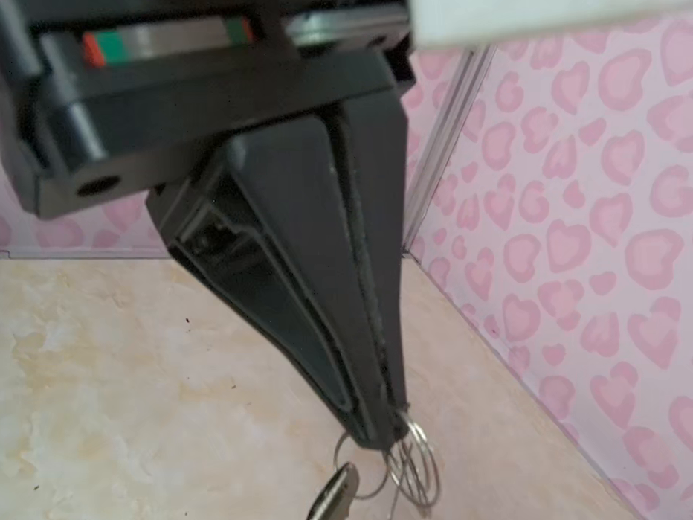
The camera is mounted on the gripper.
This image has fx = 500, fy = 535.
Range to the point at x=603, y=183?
It's roughly 0.671 m from the lens.
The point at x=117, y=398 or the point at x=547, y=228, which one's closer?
It looks like the point at x=117, y=398 is nearer.
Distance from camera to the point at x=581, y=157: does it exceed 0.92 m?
no
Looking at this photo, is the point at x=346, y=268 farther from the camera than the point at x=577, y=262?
no
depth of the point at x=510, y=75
The depth is 0.806 m.
